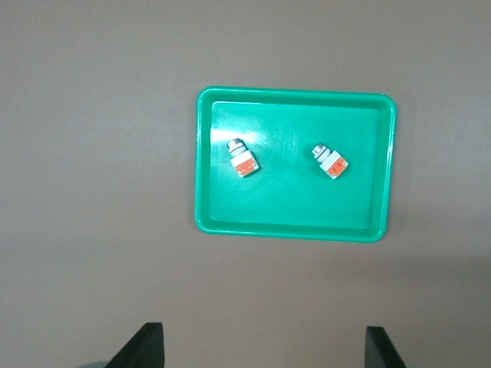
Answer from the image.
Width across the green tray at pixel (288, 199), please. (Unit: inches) 13.2 inches
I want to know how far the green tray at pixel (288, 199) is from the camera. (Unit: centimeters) 62.3 centimeters
